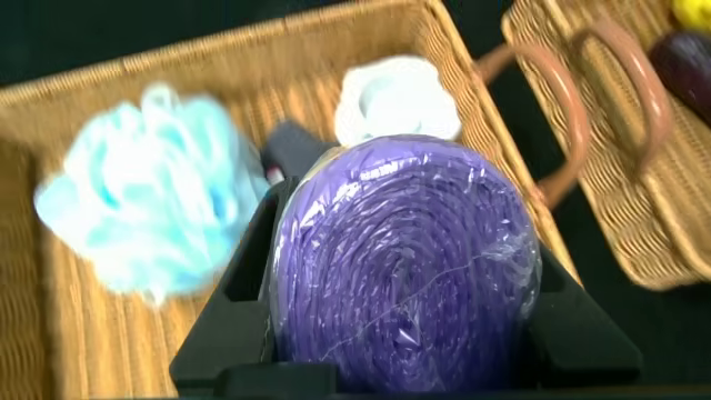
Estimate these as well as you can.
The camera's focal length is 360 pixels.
For this image, determine the depth of the spot at (452,261).
About 7.4 centimetres
Work out how far the spot at (344,232) is from the camera's viewpoint.
About 7.3 centimetres
what is distance of the spot at (646,255) to the camera
About 27.9 centimetres
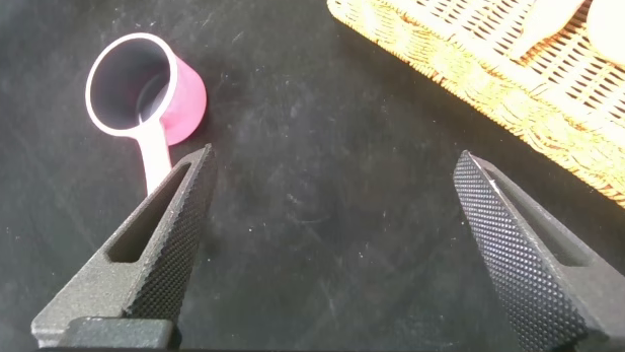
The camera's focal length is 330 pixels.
For this image, determine the depth of the spot at (160,332).
About 6.3 centimetres
Work out how far the spot at (153,64) is from the camera's viewpoint.
About 31.6 centimetres
what is distance of the spot at (306,103) to the camera
About 28.2 centimetres
